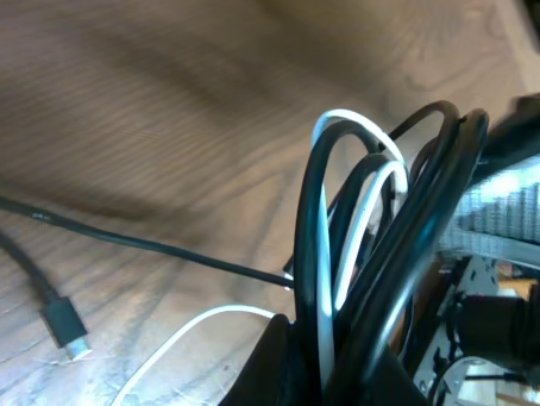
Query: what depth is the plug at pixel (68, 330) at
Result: 0.189 meters.
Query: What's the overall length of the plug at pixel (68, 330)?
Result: 0.033 meters.
